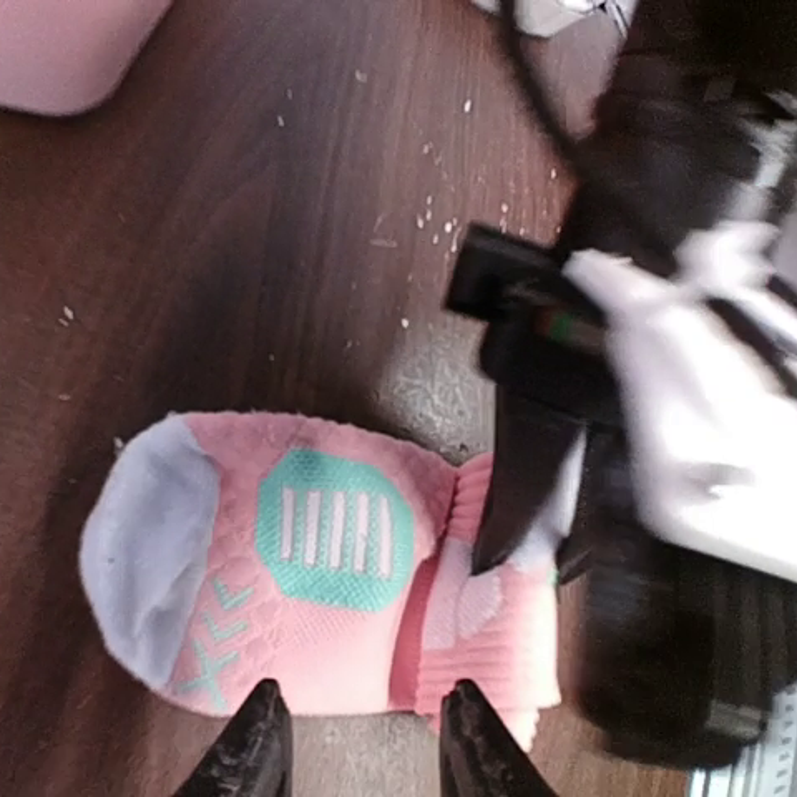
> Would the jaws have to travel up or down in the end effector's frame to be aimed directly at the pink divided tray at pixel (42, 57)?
up
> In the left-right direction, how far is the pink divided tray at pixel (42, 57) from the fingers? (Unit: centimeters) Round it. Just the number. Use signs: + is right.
-14
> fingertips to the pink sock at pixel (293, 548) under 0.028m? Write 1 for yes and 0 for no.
0
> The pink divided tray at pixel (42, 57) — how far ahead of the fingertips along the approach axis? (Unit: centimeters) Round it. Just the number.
17
